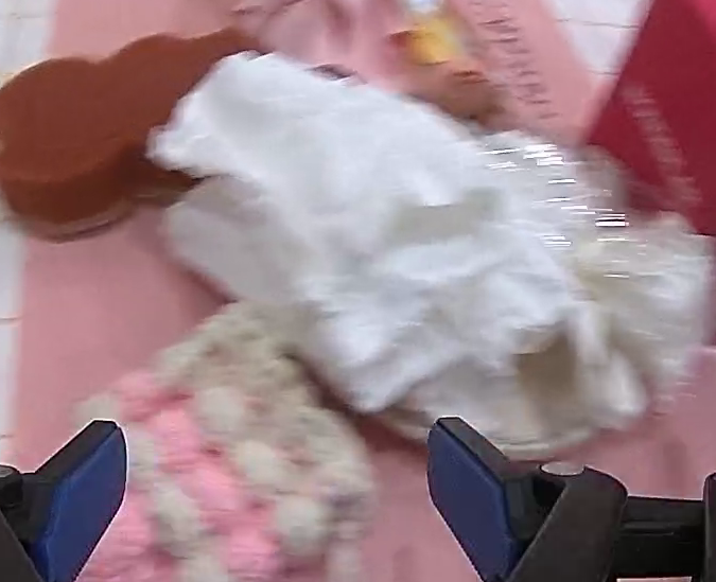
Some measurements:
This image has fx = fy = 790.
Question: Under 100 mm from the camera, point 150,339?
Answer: no

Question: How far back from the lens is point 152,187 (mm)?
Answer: 298 mm

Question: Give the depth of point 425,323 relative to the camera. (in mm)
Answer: 231 mm

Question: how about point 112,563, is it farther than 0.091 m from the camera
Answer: yes

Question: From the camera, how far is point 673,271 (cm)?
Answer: 25.4 cm

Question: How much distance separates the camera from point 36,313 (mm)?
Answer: 277 mm

